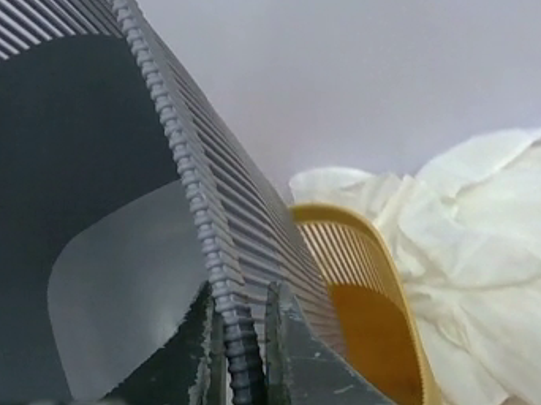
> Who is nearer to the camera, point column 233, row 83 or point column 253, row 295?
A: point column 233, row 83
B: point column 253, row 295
B
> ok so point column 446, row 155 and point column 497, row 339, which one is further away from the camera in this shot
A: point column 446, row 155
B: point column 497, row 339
A
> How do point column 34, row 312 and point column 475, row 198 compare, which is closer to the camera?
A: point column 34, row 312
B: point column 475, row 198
A
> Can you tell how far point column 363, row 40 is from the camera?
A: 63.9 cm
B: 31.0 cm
A
